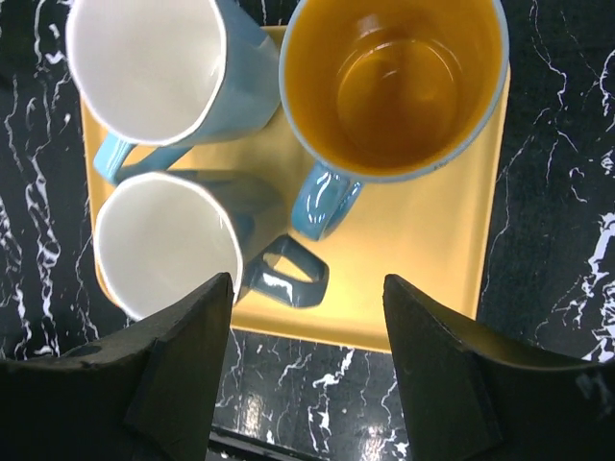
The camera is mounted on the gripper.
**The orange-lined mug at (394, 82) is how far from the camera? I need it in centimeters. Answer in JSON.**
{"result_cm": 24.0}

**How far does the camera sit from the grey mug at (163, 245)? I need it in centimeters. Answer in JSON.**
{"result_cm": 20.8}

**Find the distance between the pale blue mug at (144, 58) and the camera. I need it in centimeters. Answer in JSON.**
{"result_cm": 17.3}

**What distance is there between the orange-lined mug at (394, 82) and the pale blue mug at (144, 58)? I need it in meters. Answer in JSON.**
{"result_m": 0.148}

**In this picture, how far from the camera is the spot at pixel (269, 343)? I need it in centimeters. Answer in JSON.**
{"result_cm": 31.1}

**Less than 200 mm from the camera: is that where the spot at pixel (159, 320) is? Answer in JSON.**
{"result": true}

